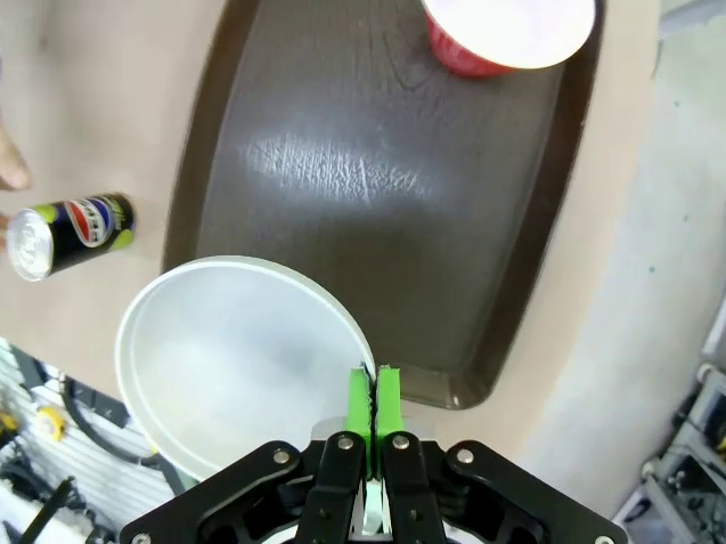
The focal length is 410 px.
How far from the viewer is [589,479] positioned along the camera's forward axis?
1.436m

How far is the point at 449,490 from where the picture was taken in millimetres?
102

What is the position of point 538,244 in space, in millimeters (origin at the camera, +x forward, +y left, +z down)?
(295, -133, -21)

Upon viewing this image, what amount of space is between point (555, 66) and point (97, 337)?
491 millimetres

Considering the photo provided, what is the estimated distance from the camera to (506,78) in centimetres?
28.3

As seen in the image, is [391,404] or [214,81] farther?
[214,81]

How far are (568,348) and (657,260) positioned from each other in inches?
47.38

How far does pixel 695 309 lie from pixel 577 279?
4.673 feet

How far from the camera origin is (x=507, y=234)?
12.30 inches

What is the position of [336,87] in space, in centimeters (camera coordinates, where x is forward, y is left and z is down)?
(29.2, 2.0, -14.0)

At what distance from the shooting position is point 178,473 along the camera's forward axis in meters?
0.522

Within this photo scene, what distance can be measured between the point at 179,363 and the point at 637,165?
1409mm

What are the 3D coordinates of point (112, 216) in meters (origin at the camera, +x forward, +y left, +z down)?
(0.292, 0.203, -0.046)

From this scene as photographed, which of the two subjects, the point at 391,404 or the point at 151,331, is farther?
the point at 151,331

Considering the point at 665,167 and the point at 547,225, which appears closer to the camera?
the point at 547,225

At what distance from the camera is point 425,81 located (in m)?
0.288

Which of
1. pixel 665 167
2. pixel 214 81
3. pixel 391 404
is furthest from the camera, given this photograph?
pixel 665 167

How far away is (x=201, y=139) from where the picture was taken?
294mm

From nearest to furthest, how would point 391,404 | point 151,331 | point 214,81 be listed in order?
1. point 391,404
2. point 151,331
3. point 214,81

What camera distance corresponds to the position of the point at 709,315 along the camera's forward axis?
122.1 centimetres

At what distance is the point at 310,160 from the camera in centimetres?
30.7

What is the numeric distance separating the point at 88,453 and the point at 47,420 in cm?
9.9

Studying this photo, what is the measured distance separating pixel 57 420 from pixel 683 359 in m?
1.961
